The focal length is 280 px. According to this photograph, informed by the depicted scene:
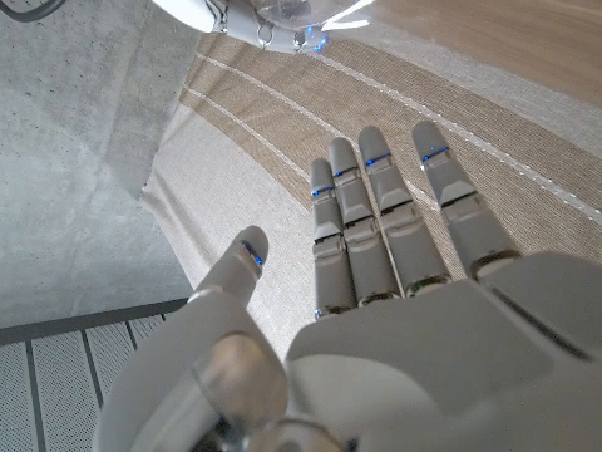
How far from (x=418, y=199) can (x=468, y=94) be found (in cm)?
16.5

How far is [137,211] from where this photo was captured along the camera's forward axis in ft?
3.850

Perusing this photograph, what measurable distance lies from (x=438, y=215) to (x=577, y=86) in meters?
0.212

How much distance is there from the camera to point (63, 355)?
3.652 ft

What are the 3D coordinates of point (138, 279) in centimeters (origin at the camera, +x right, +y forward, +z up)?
(-81.2, 135.3, -24.5)

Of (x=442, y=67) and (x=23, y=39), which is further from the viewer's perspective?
(x=23, y=39)

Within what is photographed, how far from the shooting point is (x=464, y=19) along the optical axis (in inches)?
15.36

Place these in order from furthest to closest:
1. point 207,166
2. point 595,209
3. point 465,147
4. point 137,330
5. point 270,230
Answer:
point 137,330 → point 207,166 → point 270,230 → point 465,147 → point 595,209

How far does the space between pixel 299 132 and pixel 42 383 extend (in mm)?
1298

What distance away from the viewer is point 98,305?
4.277 ft

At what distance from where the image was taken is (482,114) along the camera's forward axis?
17.57 inches

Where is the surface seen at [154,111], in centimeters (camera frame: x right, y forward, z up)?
(-53.9, 102.4, 38.7)

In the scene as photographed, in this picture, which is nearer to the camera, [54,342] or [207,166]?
[207,166]

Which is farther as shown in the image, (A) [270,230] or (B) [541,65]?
(A) [270,230]

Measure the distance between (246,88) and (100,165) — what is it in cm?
64.5

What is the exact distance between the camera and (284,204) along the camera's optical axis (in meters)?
0.662

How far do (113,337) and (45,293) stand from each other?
322 millimetres

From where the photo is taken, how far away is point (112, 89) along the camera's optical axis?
921 mm

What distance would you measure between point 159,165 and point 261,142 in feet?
1.761

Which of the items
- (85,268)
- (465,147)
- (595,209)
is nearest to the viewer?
(595,209)

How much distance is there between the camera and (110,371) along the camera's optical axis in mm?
1146

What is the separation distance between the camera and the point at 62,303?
118.8 centimetres

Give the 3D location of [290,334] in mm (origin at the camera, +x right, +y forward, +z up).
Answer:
(-25, 616, -225)
